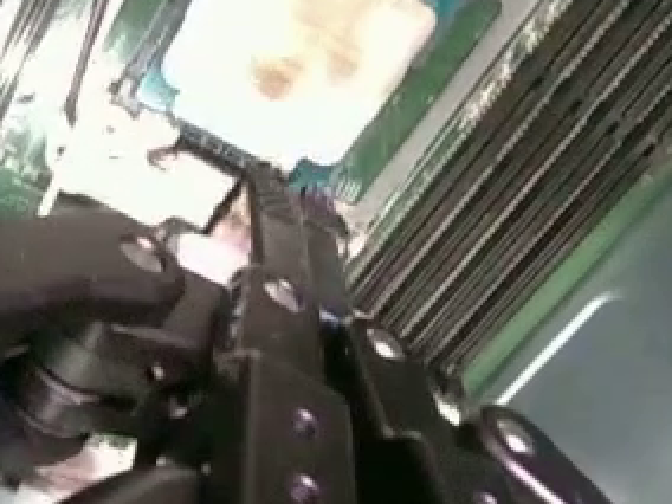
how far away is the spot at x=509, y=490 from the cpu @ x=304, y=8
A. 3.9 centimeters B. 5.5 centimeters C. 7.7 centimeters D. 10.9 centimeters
D. 10.9 centimeters
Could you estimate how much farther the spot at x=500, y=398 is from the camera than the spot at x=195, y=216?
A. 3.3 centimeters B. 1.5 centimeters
A. 3.3 centimeters
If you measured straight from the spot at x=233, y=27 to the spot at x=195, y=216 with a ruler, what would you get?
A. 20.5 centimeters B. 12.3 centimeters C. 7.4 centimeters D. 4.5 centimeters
D. 4.5 centimeters
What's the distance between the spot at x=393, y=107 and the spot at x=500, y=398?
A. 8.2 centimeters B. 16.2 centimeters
A. 8.2 centimeters
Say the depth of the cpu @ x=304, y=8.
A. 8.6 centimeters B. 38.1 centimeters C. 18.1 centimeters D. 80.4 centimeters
C. 18.1 centimeters
